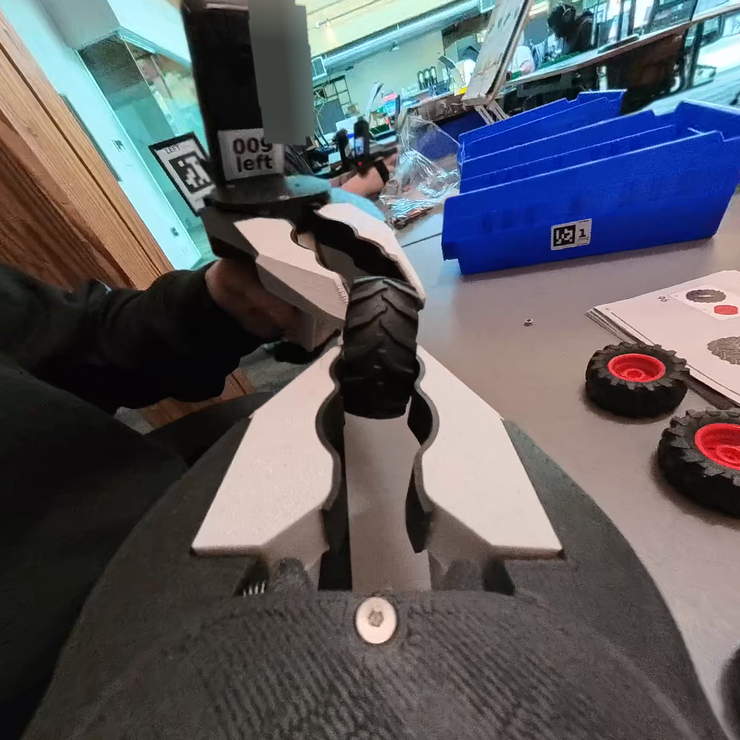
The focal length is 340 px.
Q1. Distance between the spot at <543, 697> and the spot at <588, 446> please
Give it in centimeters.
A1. 21.3

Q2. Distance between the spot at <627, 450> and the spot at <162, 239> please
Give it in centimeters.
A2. 498.1

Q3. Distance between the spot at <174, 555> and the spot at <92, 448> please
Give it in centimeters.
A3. 27.4

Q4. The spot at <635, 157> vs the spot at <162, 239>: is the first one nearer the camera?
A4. yes

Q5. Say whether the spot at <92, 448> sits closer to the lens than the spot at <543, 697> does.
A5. no

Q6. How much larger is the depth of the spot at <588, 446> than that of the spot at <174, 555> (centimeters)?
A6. 15.6

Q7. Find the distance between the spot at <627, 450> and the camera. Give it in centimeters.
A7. 20.8

